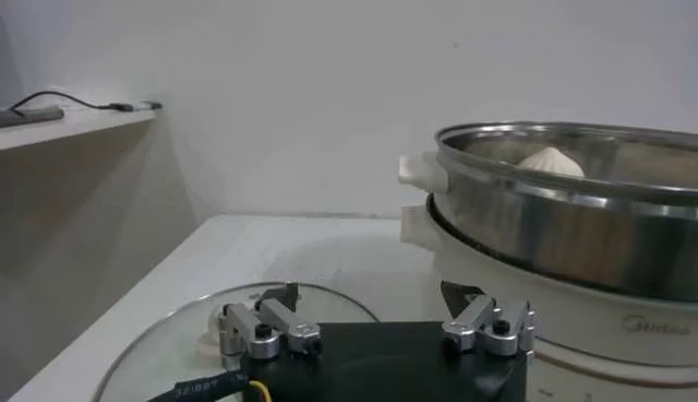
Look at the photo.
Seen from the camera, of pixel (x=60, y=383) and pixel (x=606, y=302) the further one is pixel (x=60, y=383).
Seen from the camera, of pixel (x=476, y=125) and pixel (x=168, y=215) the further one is pixel (x=168, y=215).
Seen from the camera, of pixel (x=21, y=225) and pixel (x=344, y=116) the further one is pixel (x=21, y=225).
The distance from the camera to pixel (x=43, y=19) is 64.4 cm.
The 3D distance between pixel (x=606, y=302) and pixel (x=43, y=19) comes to 92.5 cm.
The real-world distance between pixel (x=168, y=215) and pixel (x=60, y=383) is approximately 44.9 cm.
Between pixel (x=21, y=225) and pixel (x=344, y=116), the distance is 74.5 cm.
